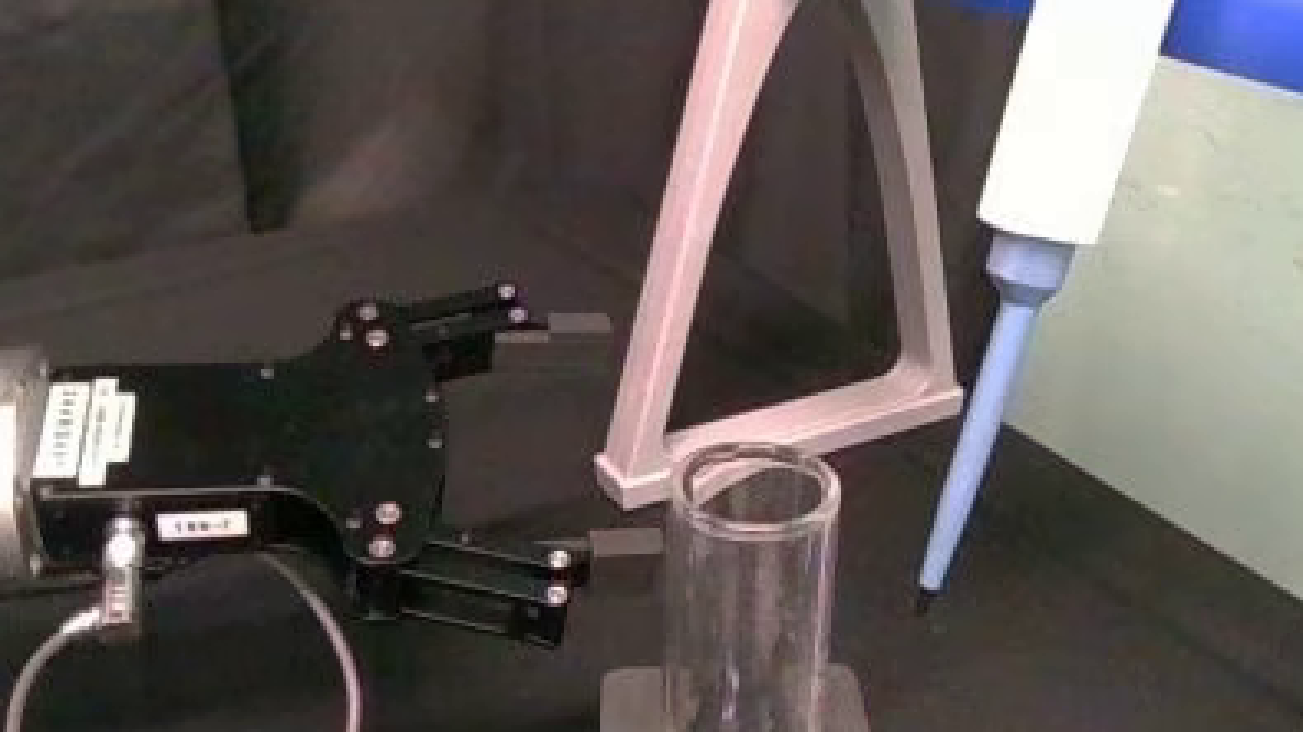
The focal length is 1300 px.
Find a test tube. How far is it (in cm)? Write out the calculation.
Location: (753, 506)
Edges: (668, 705), (819, 711)
Size in the image = √((819 - 668)² + (711 - 705)²) = 151 px
Actual size ≈ 1.6 cm
Depth = focal length × actual size / size in the image = 1300 × 1.6 / 151 = 13.8 cm
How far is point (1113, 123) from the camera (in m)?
0.295
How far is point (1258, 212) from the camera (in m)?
0.764
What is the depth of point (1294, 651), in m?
0.433
